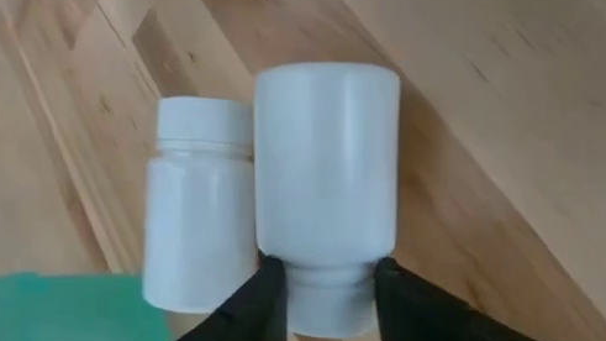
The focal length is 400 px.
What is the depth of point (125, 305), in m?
0.176
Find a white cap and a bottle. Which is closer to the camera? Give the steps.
White cap: at (196, 119), depth ~ 11.9 cm
Bottle: at (325, 105), depth ~ 9.3 cm
Comparison: 9.3 < 11.9
Answer: bottle
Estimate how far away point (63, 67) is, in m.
0.211
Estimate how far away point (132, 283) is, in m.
0.183
